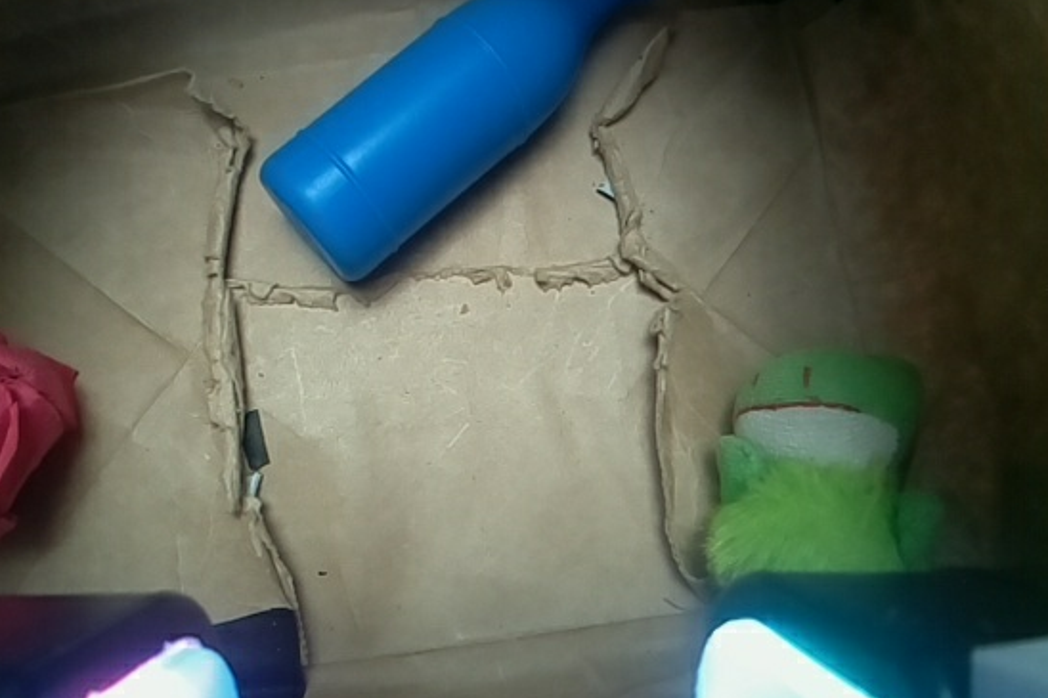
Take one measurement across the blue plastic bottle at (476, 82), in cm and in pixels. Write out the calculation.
Physical span ~ 3.3 cm
Edge pixels: (431, 29), (525, 140)
Span in pixels = sqrt((525 - 431)**2 + (140 - 29)**2) = 145 px
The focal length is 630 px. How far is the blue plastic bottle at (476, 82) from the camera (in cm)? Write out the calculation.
Depth = focal length * physical span / span in pixels = 630 * 3.3 / 145 = 14.3 cm
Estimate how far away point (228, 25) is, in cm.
16.2
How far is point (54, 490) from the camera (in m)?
0.155
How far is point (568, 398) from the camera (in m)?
0.160
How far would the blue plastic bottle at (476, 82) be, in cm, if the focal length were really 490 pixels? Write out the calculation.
Depth = focal length * physical span / span in pixels = 490 * 3.3 / 145 = 11.2 cm
